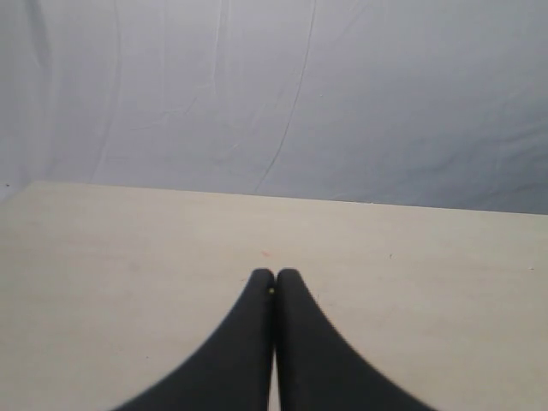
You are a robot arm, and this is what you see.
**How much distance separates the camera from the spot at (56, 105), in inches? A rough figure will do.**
about 30 inches

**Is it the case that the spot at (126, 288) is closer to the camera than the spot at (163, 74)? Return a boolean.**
true

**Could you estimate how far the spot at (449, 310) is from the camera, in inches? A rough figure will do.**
about 18 inches

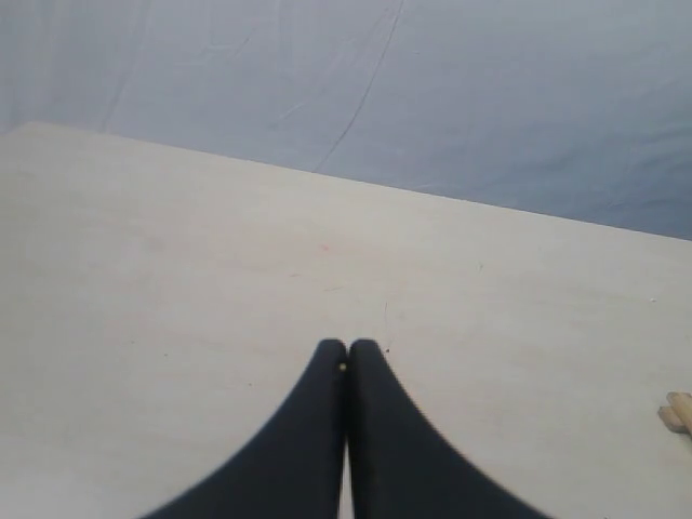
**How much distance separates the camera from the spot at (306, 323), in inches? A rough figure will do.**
about 17 inches

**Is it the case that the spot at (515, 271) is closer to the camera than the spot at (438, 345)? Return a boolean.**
false

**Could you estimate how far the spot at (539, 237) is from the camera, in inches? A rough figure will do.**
about 25 inches

